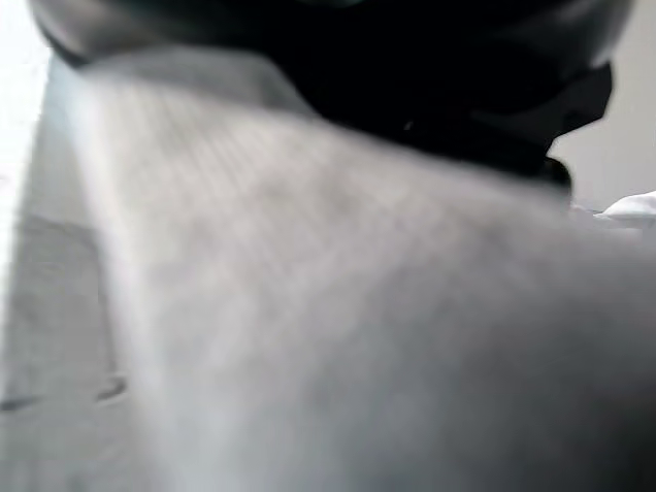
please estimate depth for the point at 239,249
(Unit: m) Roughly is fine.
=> The depth is 0.06 m.
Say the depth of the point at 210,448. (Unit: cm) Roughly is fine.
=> Estimated at 4 cm.
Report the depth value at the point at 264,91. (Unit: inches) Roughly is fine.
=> I'd say 2 in.
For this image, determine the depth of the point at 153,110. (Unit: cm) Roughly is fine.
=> It's roughly 6 cm from the lens.
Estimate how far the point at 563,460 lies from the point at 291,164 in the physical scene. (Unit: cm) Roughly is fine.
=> It comes to 6 cm.
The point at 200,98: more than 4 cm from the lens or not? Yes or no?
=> yes
